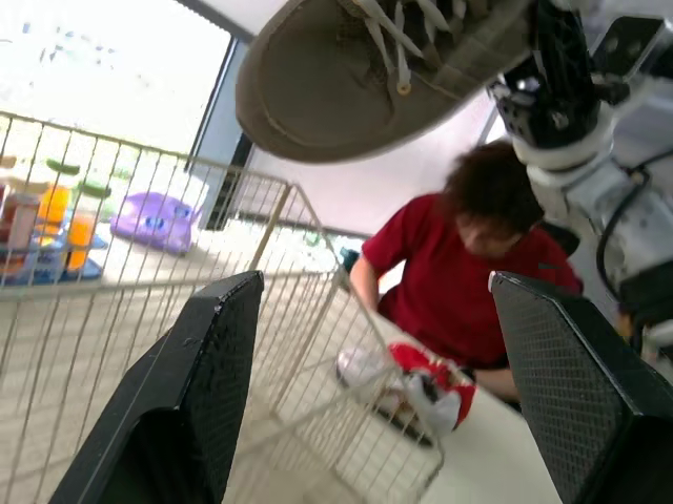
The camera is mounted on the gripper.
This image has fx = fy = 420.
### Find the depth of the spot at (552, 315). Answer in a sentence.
The spot at (552, 315) is at a depth of 75 millimeters.

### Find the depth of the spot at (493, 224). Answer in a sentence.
The spot at (493, 224) is at a depth of 844 millimeters.

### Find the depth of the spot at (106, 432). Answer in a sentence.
The spot at (106, 432) is at a depth of 57 millimeters.

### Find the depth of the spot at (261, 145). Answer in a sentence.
The spot at (261, 145) is at a depth of 227 millimeters.

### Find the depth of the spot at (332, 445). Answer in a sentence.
The spot at (332, 445) is at a depth of 357 millimeters.

